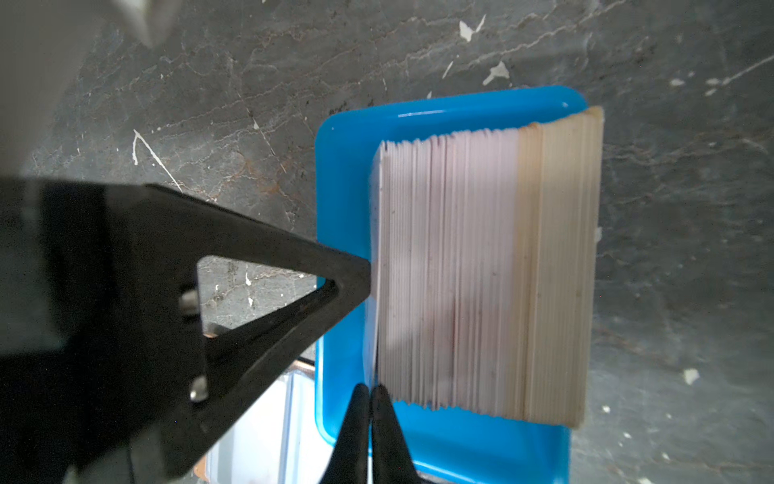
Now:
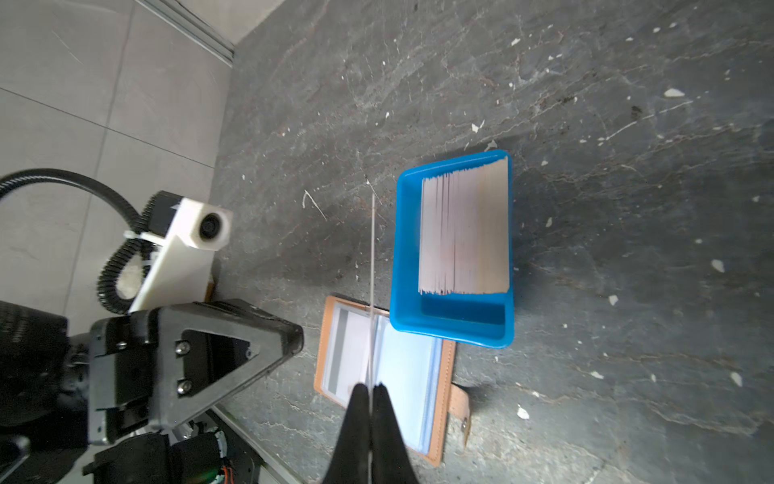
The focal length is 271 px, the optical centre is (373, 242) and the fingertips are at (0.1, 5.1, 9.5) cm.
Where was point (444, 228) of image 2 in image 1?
[436, 266]
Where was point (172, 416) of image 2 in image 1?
out of view
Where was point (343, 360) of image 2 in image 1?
[238, 443]
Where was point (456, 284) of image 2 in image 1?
[457, 399]
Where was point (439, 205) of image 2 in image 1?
[422, 211]
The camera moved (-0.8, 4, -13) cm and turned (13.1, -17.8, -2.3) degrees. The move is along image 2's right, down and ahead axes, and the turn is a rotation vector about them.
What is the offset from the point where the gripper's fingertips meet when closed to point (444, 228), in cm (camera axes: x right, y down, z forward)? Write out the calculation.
Same point in image 1: (436, 266)
Lens distortion: small
With the camera's turn undone = (436, 266) rotated by (-13.1, 17.8, 2.3) degrees = (539, 345)
Shift in y = 345 − 228 = 117 px
Pixels from centre = 345 − 242 = 103 px
Depth = (focal length × move down − pixels from centre × move ahead) ÷ shift = (271 × 4 − 103 × (-13)) ÷ 117 = (1084 − (-1339)) ÷ 117 = 2423 ÷ 117 = 20.7 cm
Right of the camera = (x − centre x) × depth ÷ focal length = (444 − 373) × 20.7 ÷ 271 = 5.4 cm
Down from the camera = (y − centre y) × depth ÷ focal length = (228 − 242) × 20.7 ÷ 271 = -1.1 cm
Offset = (right, down, depth) − fingertips = (5.4, -1.1, 20.7) − (0.1, 5.1, 9.5) = (5.3, -6.2, 11.2) cm
Would the fingertips close on that exact spot? no
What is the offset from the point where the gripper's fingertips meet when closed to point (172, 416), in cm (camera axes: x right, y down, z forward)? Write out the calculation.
Same point in image 1: out of view, so can't triangulate
Depth ≈ 15.8 cm
Right of the camera ≈ -11.7 cm
Down from the camera ≈ 9.5 cm
Offset = (right, down, depth) − fingertips = (-11.7, 9.5, 15.8) − (0.1, 5.1, 9.5) = (-11.8, 4.4, 6.3) cm
Would the fingertips close on that exact spot? no
